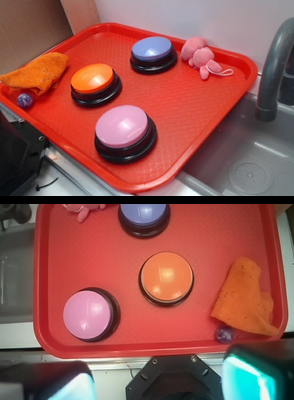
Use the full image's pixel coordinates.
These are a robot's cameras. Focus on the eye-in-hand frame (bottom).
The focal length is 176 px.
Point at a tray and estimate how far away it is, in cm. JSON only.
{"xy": [166, 326], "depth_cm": 28.1}
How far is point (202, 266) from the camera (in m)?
0.288
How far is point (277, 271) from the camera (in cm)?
27.7
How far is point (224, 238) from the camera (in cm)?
29.2
